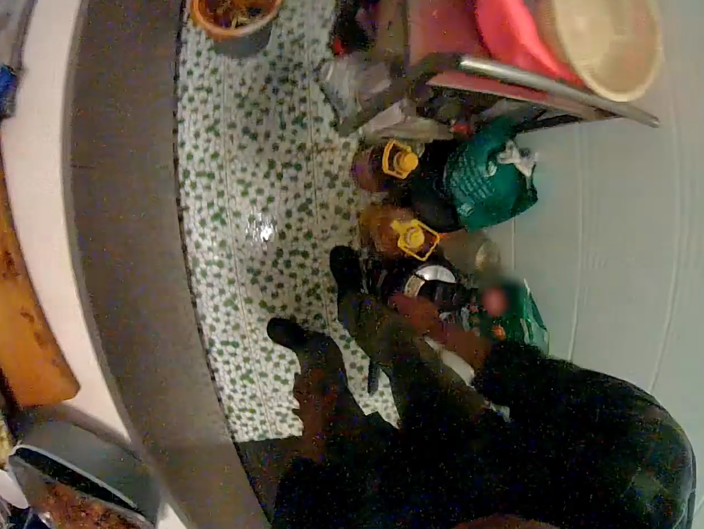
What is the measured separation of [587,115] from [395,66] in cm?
50.8

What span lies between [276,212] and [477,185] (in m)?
0.639

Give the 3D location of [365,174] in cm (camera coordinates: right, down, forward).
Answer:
(4.5, -29.8, 113.0)

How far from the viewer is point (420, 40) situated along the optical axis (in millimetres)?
748

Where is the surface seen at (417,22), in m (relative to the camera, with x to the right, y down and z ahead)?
(0.164, -0.635, 0.738)

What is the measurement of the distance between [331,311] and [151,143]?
2.656 feet

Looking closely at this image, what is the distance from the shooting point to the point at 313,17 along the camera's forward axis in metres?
0.983

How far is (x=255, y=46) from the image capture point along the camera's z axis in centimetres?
95.2

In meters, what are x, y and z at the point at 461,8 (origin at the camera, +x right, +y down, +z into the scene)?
(0.265, -0.636, 0.659)

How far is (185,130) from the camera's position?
3.143 feet

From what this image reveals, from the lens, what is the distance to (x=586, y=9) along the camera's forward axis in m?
0.349

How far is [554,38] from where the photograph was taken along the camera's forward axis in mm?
340

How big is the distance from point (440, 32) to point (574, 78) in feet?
1.666

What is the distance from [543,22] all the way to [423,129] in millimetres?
564

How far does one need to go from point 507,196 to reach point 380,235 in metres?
0.435

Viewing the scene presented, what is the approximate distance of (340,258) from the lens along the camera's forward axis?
47.12 inches

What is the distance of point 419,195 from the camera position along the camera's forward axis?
3.530ft

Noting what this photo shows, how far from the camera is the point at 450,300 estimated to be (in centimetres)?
104.8
